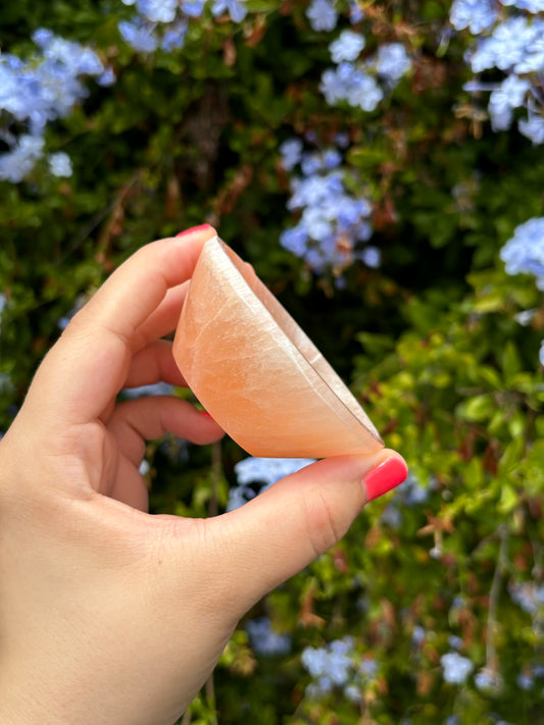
Q1. Compute the depth of the bowl rim in camera coordinates.
A1. Its depth is about 296 mm.

Q2. Tell me the distance between the spot at pixel (250,555) and the bowl rim seen at (290,342).
A2. That's roughly 65 mm.

Q3. how far apart the orange crystal bowl seen at (261,367) and the spot at pixel (98,352)
A3. About 61 mm, straight-line.

Q4. How far does the spot at pixel (198,610) sit from the spot at pixel (99,61)?
A4. I get 240 mm.

Q5. what is distance of the spot at pixel (98,352) to the camera
A5. Roughly 331 mm.

Q6. What is the depth value of the orange crystal bowl seen at (261,367)?
A6. About 297 mm.

Q7. depth check: the spot at pixel (99,61) beyond the spot at pixel (250,555)?
A7. Yes

